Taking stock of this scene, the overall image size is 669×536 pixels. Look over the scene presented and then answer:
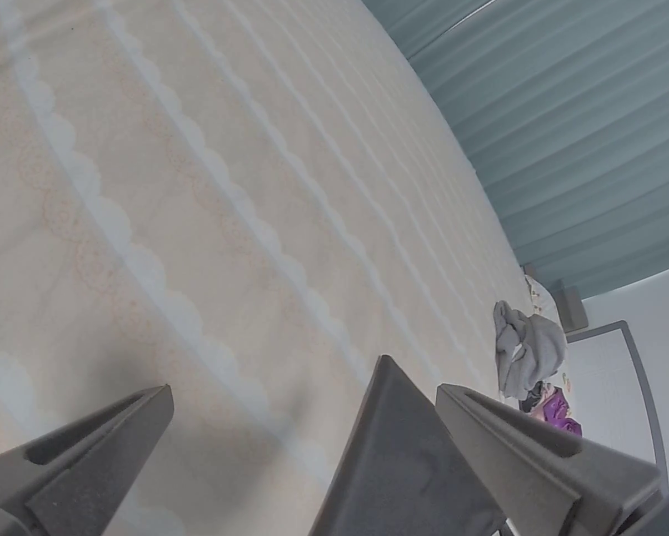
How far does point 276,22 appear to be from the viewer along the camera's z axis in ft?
0.961

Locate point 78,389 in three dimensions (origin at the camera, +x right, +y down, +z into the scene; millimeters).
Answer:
(-99, 50, 82)

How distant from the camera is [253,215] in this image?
0.589 feet

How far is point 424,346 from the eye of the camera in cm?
29.6

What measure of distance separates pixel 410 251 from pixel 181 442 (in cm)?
29.6

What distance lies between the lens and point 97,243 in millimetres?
104

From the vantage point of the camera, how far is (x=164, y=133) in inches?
5.70

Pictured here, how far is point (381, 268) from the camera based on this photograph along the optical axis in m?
0.275

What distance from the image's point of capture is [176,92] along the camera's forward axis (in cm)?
15.9

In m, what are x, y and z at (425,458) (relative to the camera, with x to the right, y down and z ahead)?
(0.080, 0.161, 0.217)

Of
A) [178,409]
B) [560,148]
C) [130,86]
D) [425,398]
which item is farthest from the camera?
[560,148]

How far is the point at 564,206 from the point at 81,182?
5.992 feet

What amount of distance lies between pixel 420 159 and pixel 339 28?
1.068ft

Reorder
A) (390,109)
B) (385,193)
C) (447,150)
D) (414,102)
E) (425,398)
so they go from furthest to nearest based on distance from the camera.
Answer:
(447,150) > (414,102) > (390,109) > (385,193) > (425,398)

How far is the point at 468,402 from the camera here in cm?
8.1

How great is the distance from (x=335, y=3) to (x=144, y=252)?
82.8 centimetres

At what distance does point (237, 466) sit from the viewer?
122 mm

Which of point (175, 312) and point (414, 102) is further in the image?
point (414, 102)

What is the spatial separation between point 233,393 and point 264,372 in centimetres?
2.3

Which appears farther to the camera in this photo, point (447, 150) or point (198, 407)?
point (447, 150)

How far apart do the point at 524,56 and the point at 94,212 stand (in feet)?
5.437

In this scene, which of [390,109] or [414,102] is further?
[414,102]

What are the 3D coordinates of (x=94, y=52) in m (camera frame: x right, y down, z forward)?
(-0.149, -0.136, 0.115)
